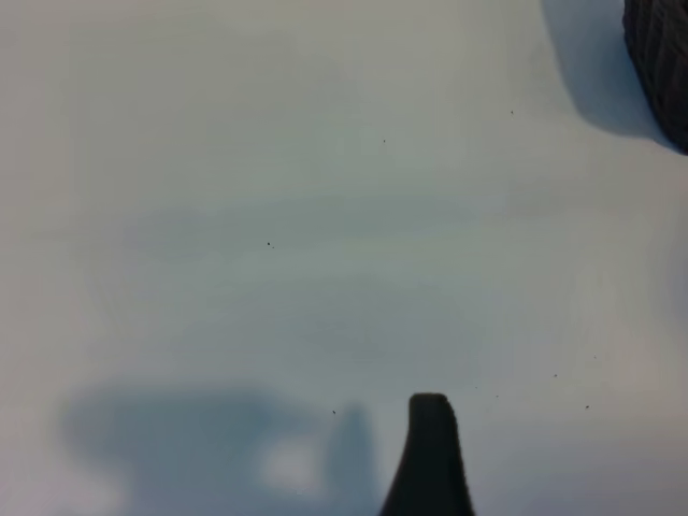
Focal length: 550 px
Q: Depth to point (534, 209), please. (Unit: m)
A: 0.322 meters
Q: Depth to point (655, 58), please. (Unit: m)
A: 0.326 meters
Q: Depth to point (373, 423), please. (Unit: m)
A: 0.265 meters
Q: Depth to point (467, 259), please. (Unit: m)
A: 0.307 meters
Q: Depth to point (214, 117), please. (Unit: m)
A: 0.357 meters
